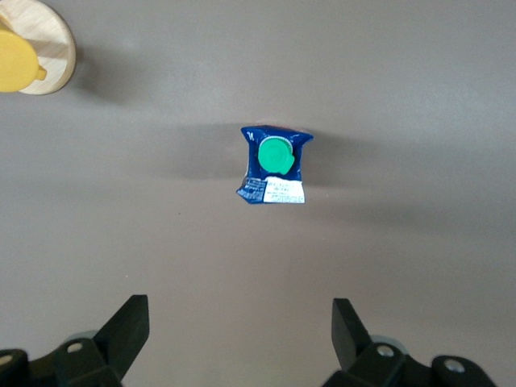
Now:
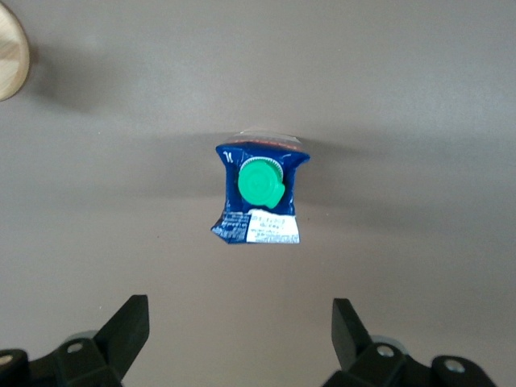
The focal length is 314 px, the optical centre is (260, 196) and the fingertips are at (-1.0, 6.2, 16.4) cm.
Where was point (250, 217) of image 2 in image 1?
[266, 183]
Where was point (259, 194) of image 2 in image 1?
[274, 163]
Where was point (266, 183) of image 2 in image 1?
[280, 155]
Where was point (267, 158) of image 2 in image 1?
[280, 137]
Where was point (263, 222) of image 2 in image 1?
[276, 187]
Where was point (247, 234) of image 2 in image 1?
[264, 196]
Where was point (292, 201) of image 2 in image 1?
[299, 171]
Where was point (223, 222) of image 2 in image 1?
[246, 186]
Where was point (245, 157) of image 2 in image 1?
[263, 136]
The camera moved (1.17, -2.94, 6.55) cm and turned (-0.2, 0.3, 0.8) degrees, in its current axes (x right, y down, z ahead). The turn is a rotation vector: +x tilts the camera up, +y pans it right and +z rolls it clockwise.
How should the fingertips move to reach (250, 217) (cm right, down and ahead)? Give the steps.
Same point in image 1: (266, 183)
Lens distortion: small
Without the rotation = (266, 183) rotated by (0.2, -0.3, -0.8) degrees = (264, 182)
Parallax in y = 182 - 217 = -35 px
Pixels from centre = 182 - 196 = -14 px
Depth = (focal length * move down - pixels from centre * move ahead) / parallax = (314 * (-2.94) - (-14) * 6.55) / (-35) = (-923.16 - (-91.7)) / (-35) = -831.46 / (-35) = 23.8 cm
Right of the camera = (x - centre x) * depth / focal length = (250 - 260) * 23.8 / 314 = -0.8 cm
Down from the camera = (y - centre y) * depth / focal length = (217 - 196) * 23.8 / 314 = 1.6 cm
From the fingertips = (right, down, depth) - fingertips = (-0.8, 1.6, 23.8) - (-1.0, 6.2, 16.4) = (0.2, -4.6, 7.4) cm
Between the fingers? no
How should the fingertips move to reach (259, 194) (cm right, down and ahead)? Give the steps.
Same point in image 1: (274, 163)
Lens distortion: small
Without the rotation = (274, 163) rotated by (0.2, -0.3, -0.8) degrees = (272, 162)
Parallax in y = 162 - 194 = -32 px
Pixels from centre = 162 - 196 = -34 px
Depth = (focal length * move down - pixels from centre * move ahead) / parallax = (314 * (-2.94) - (-34) * 6.55) / (-32) = (-923.16 - (-222.7)) / (-32) = -700.46 / (-32) = 21.9 cm
Right of the camera = (x - centre x) * depth / focal length = (259 - 260) * 21.9 / 314 = -0.1 cm
Down from the camera = (y - centre y) * depth / focal length = (194 - 196) * 21.9 / 314 = -0.1 cm
From the fingertips = (right, down, depth) - fingertips = (-0.1, -0.1, 21.9) - (-1.0, 6.2, 16.4) = (0.9, -6.3, 5.5) cm
Between the fingers? no
